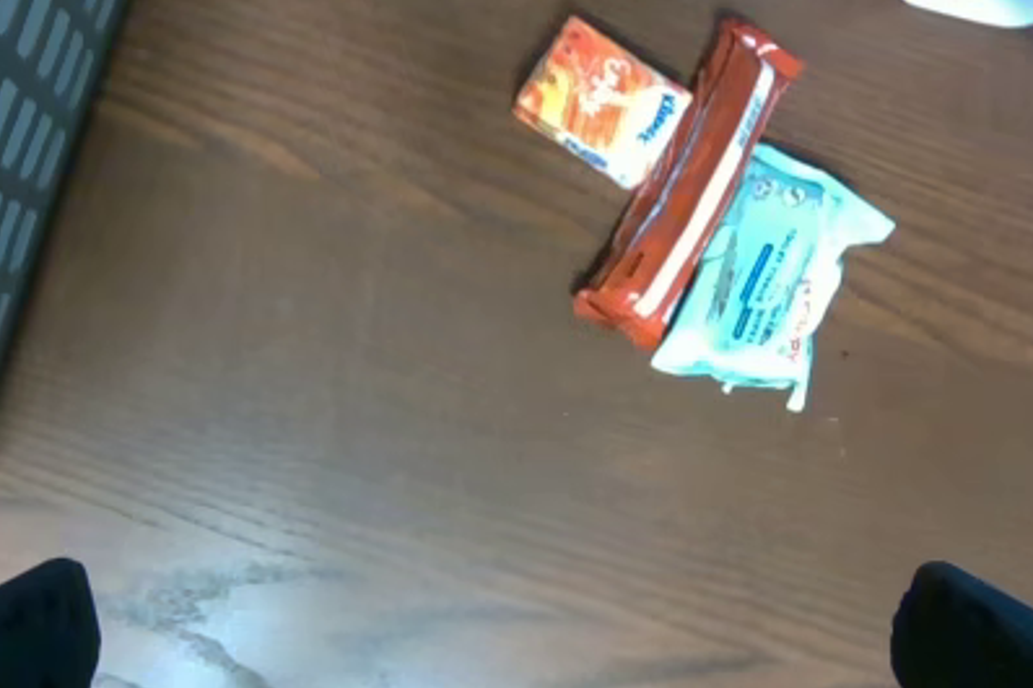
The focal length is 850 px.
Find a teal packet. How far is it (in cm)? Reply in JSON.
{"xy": [772, 266], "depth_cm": 41.3}
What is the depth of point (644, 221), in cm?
42.9
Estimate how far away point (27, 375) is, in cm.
39.9
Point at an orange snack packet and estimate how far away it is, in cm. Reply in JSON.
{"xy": [631, 294], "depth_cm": 41.4}
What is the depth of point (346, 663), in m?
0.41
